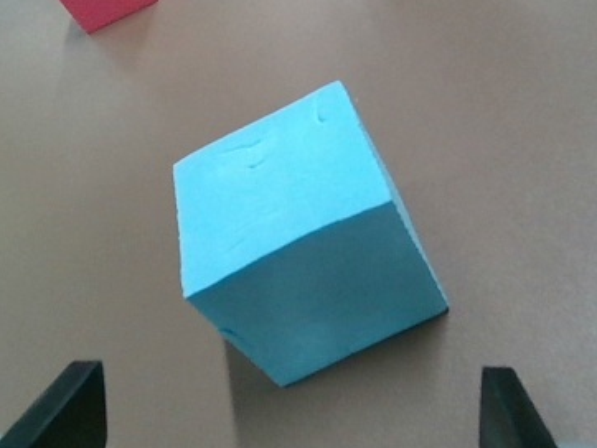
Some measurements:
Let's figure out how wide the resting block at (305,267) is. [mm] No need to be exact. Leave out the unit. 64
